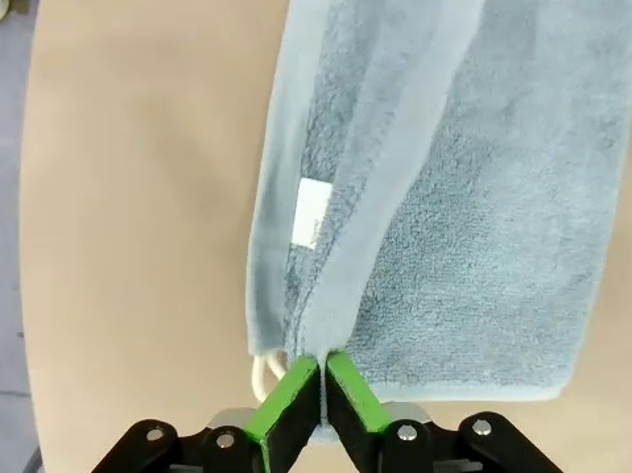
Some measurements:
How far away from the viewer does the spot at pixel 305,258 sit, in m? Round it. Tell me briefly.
The depth of the spot at pixel 305,258 is 0.22 m.

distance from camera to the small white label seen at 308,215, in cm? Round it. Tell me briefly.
Along the camera's viewing axis, the small white label seen at 308,215 is 21 cm out.

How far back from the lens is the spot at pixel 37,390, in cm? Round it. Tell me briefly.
The depth of the spot at pixel 37,390 is 25 cm.

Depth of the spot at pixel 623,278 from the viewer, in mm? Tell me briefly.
From the viewpoint of this photo, the spot at pixel 623,278 is 214 mm away.

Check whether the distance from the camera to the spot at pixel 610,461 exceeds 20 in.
no

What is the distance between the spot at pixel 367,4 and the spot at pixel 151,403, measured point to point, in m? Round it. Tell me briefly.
Going straight from the spot at pixel 367,4 to the spot at pixel 151,403 covers 0.23 m.

